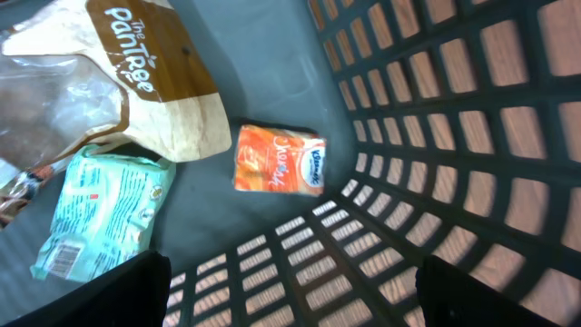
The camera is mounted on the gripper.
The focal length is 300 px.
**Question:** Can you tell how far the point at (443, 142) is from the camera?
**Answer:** 0.168 m

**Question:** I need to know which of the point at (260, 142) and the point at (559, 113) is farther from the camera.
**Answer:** The point at (260, 142)

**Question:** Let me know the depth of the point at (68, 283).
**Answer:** 0.244 m

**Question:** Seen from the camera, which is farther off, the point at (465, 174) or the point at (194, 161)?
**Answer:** The point at (194, 161)

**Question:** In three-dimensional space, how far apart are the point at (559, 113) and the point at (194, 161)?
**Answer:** 0.237 m

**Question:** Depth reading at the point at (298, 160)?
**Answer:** 0.241 m

